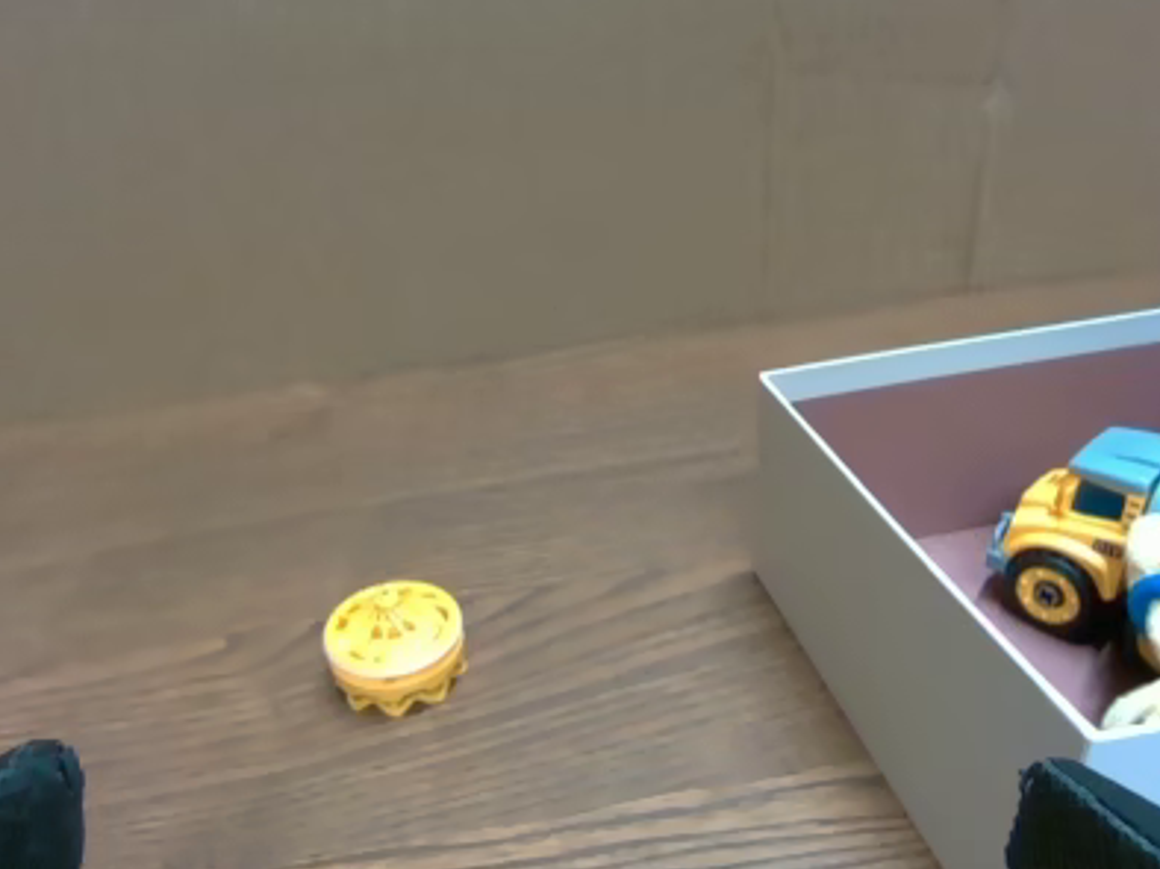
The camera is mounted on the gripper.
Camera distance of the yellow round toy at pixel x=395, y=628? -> 349 mm
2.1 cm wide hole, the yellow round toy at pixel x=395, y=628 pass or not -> no
